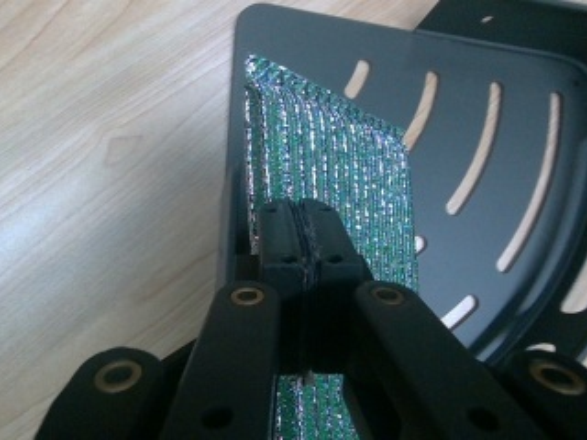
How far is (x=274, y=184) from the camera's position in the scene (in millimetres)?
132

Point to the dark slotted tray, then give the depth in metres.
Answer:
(529, 138), 0.236 metres

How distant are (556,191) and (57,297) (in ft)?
0.858

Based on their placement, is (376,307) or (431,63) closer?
(376,307)

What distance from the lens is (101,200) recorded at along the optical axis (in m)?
0.169

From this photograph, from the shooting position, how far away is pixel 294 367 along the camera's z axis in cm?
8.7

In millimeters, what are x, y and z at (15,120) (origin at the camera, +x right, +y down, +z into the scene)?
(-122, -44, 164)

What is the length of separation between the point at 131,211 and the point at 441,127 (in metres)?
0.166

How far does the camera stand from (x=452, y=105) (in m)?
0.226

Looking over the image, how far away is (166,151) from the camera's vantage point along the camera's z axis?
7.08 inches

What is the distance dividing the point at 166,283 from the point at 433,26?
0.644ft

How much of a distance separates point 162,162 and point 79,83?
0.052 meters

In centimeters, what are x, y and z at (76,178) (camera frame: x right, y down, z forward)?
(-9.6, -1.8, 16.7)

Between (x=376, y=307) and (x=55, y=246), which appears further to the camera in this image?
(x=55, y=246)

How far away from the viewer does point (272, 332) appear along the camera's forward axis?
0.064 metres

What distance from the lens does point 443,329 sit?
2.63 inches

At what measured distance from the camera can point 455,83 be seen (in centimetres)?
22.9

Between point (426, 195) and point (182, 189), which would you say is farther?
point (426, 195)
